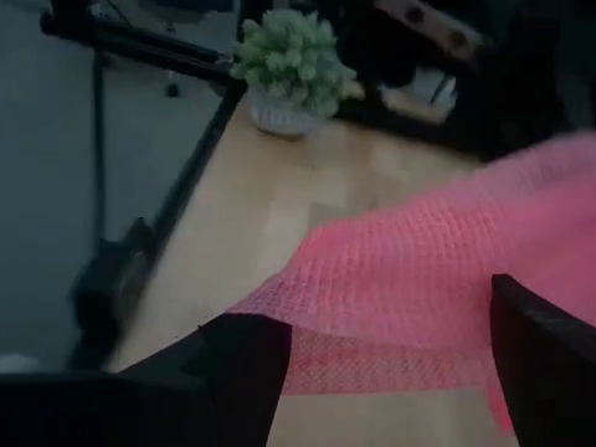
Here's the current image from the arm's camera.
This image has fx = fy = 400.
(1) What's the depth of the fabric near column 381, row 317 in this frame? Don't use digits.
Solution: Ten centimetres
